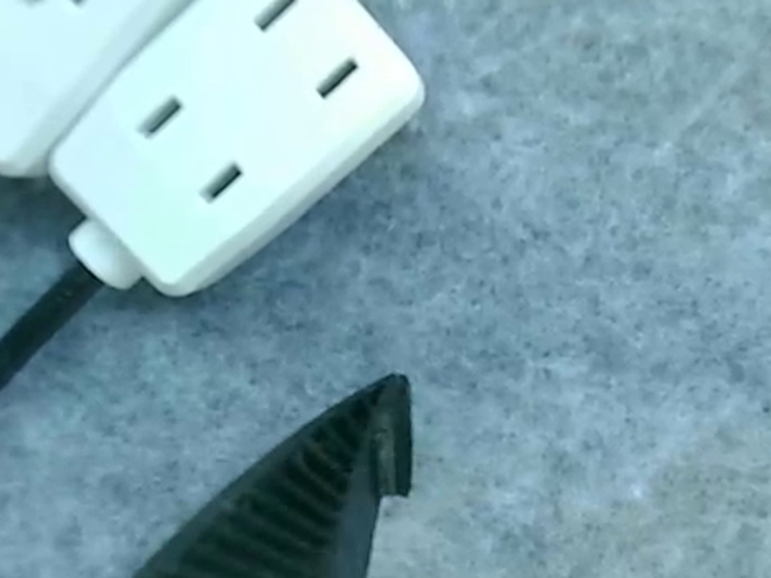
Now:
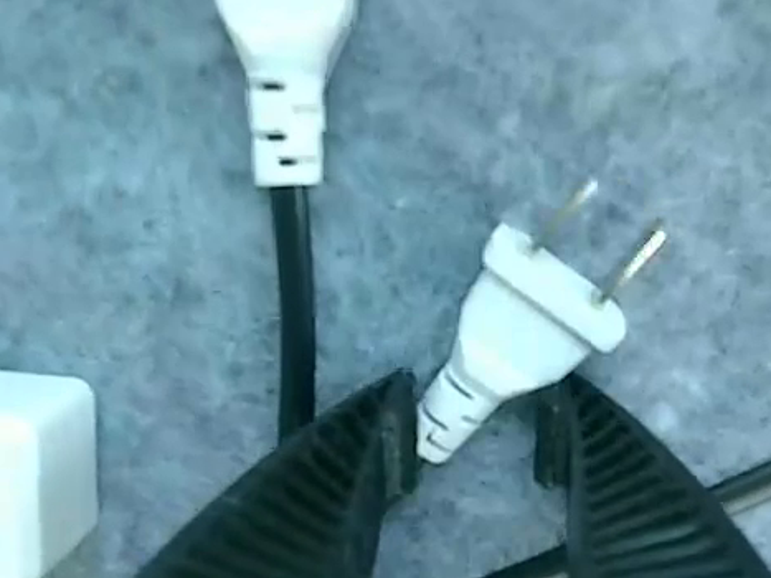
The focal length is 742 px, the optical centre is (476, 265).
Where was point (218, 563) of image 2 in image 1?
on the gripper
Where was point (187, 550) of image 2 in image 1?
on the gripper
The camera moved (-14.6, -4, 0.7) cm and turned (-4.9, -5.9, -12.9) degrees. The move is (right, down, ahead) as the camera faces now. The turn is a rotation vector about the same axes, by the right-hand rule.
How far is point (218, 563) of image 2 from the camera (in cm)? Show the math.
In image 1: it moves with the camera, so can't triangulate
Depth ~ 8.6 cm
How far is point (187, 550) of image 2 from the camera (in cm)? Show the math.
In image 1: it moves with the camera, so can't triangulate
Depth ~ 8.7 cm
